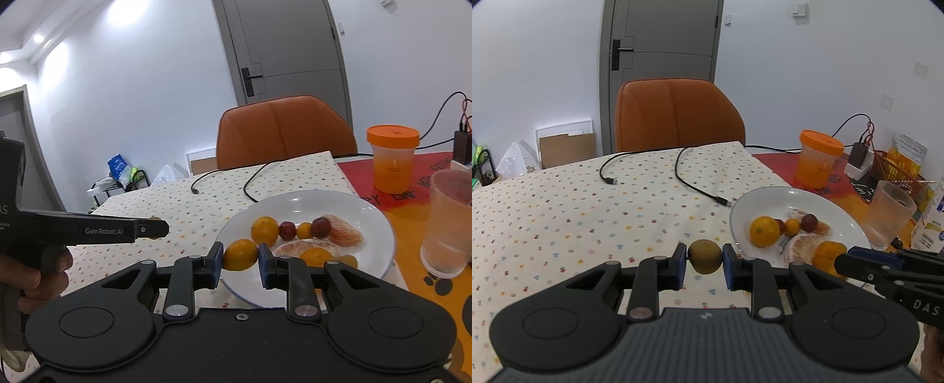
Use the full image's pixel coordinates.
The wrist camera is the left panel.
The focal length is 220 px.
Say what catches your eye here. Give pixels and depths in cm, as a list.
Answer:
- plate (374,215): 22.9 cm
- small orange fruit (240,254): 12.2 cm

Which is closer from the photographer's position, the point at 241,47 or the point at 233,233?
the point at 233,233

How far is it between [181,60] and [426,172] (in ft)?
5.67

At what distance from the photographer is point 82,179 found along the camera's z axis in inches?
80.49

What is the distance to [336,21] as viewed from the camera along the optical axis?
3.714ft

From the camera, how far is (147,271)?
0.260ft

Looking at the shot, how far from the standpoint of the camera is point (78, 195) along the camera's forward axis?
2160mm

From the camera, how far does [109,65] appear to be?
1.46 meters

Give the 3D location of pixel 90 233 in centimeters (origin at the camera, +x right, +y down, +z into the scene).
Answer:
(-9.7, 2.5, 11.5)

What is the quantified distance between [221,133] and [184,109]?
1.20 meters

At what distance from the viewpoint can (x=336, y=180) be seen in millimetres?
398

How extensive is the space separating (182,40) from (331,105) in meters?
1.27

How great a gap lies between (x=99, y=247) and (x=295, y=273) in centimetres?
42.4

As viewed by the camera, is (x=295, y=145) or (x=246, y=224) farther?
(x=295, y=145)

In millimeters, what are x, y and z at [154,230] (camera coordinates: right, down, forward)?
(-74, 30, 172)

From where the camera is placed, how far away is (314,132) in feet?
2.24

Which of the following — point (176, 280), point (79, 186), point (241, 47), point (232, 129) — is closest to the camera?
point (176, 280)

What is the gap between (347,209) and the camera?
26.7 cm
